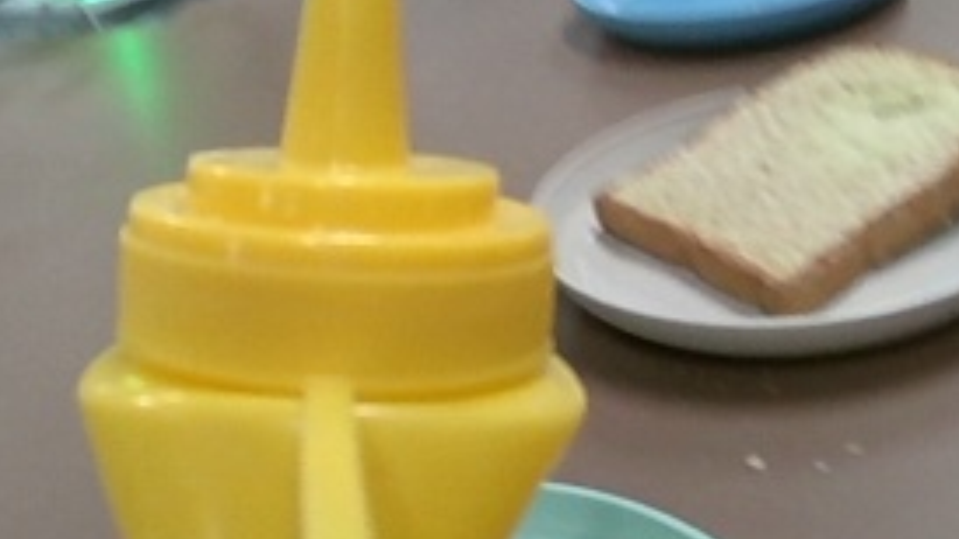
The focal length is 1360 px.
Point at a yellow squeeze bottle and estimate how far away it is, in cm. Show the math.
Position in the image: (330, 295)
Edges: (116, 516), (581, 403)
Size in pixels = √((581 − 116)² + (516 − 403)²) = 479 px
Actual size ≈ 4.3 cm
Distance = focal length × actual size ÷ size in pixels = 1360 × 4.3 ÷ 479 = 12.2 cm
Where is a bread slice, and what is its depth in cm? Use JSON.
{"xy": [859, 148], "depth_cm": 52.0}
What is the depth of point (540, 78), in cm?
74.5
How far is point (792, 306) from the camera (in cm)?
46.6
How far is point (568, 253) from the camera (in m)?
0.53
